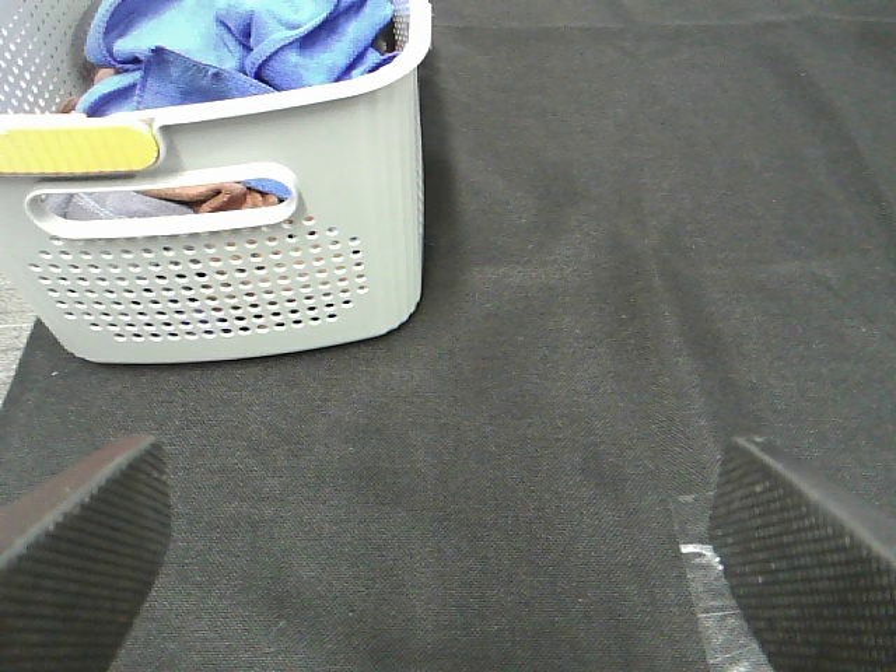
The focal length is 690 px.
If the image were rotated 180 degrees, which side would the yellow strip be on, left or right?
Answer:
Right
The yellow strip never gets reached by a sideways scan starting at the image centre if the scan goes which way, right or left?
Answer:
Right
